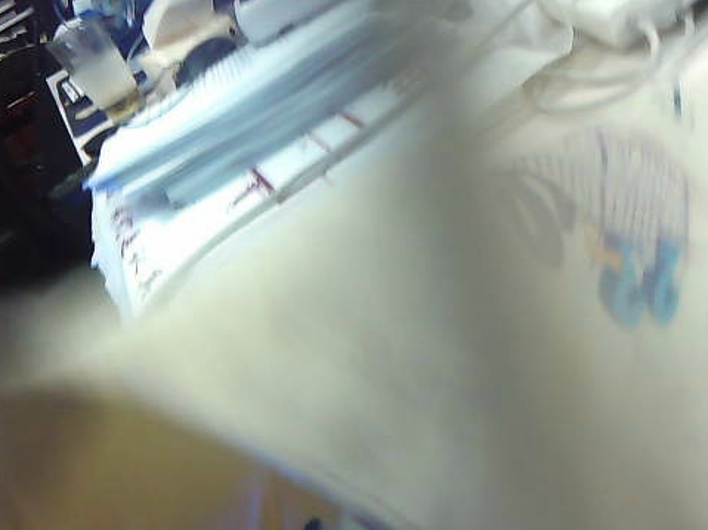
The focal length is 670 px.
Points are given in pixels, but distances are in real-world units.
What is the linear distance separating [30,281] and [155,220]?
112.8 centimetres

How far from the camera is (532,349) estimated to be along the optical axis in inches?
12.41

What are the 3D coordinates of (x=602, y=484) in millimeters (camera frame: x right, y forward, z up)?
(94, 250, -83)

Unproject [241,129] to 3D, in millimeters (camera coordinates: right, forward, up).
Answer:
(-102, 618, 124)

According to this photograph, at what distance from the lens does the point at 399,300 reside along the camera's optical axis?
0.376 meters

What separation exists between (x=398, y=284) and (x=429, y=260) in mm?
25

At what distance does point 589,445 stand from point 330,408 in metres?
0.123

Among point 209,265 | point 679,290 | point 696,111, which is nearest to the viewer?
point 679,290

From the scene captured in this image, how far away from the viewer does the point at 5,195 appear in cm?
163.0

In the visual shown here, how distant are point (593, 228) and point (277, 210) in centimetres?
26.5

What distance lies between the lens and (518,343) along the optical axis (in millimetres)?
321

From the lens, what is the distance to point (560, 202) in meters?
0.395

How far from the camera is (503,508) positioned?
259 mm

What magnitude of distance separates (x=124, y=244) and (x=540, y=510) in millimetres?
492

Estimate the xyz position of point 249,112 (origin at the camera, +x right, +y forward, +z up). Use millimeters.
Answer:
(-94, 613, 137)

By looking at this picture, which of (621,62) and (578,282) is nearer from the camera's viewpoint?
(578,282)

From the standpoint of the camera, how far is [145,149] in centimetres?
63.6

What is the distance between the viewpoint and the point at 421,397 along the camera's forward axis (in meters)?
0.316

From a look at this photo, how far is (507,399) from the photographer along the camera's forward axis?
29.8 centimetres

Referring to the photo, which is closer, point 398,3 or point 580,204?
point 580,204

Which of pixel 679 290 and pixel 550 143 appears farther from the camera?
pixel 550 143

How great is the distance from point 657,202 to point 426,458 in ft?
0.630

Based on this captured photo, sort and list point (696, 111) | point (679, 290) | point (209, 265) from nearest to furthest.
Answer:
point (679, 290) → point (696, 111) → point (209, 265)
